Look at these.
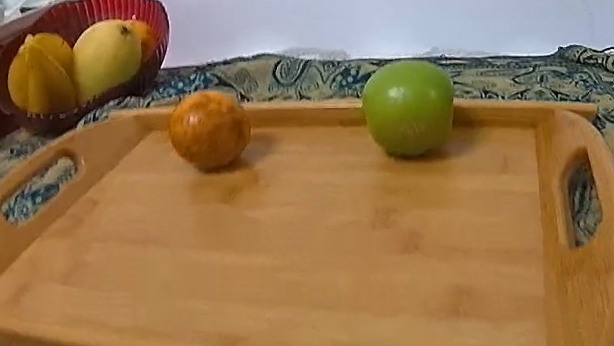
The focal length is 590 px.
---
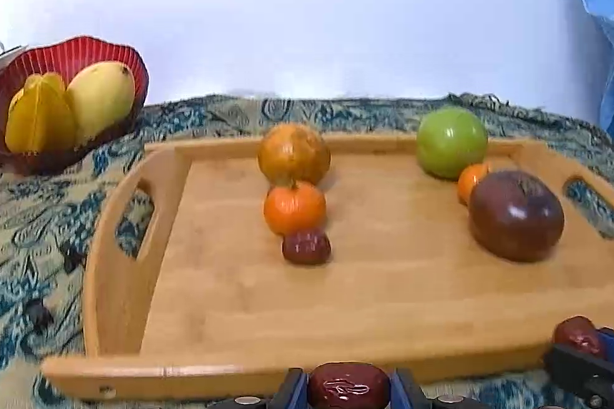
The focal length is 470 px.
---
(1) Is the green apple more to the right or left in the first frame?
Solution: right
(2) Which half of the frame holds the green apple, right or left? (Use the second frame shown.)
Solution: right
